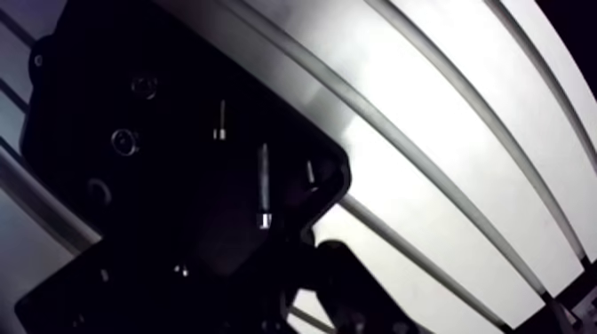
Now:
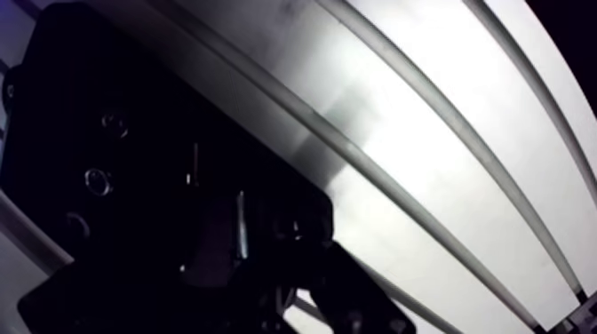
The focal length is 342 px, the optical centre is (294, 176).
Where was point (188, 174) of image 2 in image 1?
[215, 129]
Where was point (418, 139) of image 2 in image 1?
[425, 96]
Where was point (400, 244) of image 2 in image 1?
[411, 199]
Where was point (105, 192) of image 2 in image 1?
[131, 152]
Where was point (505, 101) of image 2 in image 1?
[502, 63]
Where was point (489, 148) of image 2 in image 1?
[489, 107]
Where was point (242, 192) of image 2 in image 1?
[265, 144]
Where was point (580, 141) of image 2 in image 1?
[573, 103]
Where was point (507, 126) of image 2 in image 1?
[505, 86]
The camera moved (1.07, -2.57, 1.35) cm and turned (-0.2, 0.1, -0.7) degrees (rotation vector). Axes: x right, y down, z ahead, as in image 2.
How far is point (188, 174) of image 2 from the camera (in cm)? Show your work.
In image 1: (215, 129)
Lens distortion: small
Without the rotation = (215, 129) rotated by (0.2, -0.1, 0.7) degrees = (215, 127)
Disparity in y = 127 - 174 = -47 px
Pixels from centre = 127 - 176 = -49 px
Depth = (focal length * move down - pixels from centre * move ahead) / disparity = (342 * (-2.57) - (-49) * 1.35) / (-47) = (-878.94 - (-66.15)) / (-47) = -812.79 / (-47) = 17.3 cm
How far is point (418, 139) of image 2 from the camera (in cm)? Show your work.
In image 1: (425, 96)
Lens distortion: too large to triangulate
Estimated depth: about 16.4 cm
